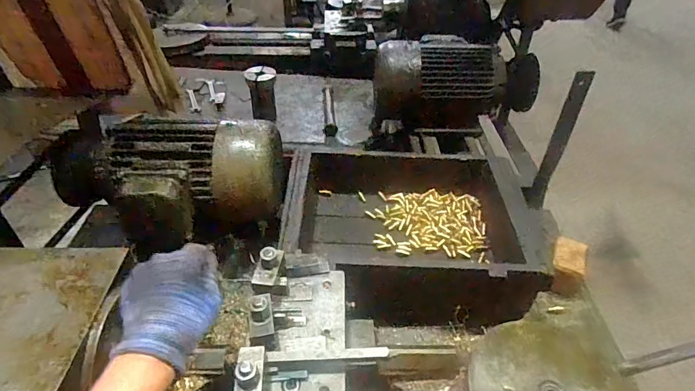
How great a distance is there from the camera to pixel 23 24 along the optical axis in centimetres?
71.6

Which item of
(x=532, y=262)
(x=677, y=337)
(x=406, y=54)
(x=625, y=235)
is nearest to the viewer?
(x=532, y=262)

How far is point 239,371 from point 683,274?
84.93 inches

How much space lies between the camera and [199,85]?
3.687 feet

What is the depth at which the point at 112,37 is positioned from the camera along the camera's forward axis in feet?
2.383

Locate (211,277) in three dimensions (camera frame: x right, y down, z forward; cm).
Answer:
(-12.4, 7.5, 39.4)

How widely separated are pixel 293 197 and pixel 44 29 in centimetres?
50.0

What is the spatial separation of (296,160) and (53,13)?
0.462 metres

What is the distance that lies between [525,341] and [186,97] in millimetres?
921

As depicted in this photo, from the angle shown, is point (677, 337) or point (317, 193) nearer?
point (317, 193)

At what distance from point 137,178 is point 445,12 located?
93.4 cm

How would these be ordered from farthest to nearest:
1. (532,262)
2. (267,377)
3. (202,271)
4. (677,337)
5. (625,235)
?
(625,235), (677,337), (532,262), (267,377), (202,271)

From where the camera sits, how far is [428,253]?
79.4 cm

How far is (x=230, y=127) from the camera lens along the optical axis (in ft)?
2.227

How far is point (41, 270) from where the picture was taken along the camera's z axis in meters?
0.427

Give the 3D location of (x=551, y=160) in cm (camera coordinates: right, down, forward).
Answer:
(41.7, -7.2, 88.6)

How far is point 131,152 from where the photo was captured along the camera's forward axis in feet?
2.201

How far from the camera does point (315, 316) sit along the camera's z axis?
510 millimetres

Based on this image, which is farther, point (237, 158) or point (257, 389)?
point (237, 158)

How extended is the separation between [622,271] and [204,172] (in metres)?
1.736

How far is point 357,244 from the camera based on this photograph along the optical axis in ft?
2.717

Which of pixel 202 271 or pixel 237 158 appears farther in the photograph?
pixel 237 158

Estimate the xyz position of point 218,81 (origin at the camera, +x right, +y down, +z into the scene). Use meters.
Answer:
(-0.337, -0.298, 1.130)
